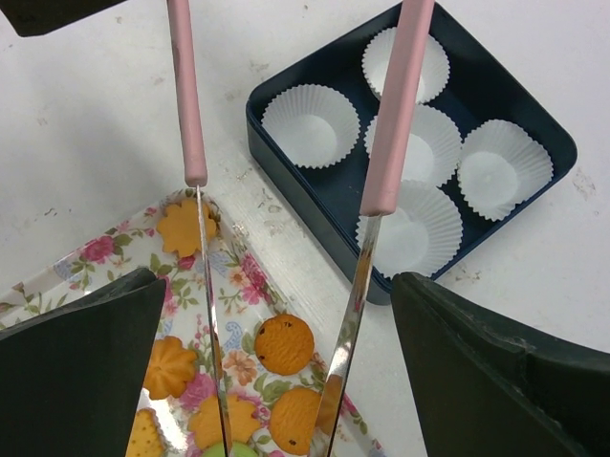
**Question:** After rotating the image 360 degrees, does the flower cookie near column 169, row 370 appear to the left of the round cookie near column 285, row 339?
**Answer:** yes

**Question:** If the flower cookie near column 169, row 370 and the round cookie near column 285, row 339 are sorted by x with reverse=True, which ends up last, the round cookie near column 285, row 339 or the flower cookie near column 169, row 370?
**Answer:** the flower cookie

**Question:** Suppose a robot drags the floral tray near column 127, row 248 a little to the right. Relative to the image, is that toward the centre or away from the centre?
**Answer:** toward the centre

